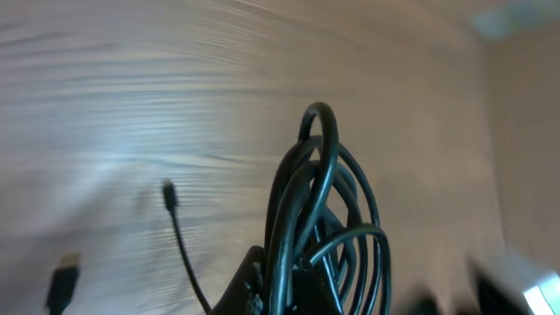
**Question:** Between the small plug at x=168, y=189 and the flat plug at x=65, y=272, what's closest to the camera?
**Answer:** flat plug

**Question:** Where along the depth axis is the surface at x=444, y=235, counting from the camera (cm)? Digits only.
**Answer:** 65.2

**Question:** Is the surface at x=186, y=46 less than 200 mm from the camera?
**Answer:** no

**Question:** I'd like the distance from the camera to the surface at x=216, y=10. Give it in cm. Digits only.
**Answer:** 39.3

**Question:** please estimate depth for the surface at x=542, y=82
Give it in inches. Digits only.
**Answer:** 29.8

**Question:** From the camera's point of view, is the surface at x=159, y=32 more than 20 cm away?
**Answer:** yes

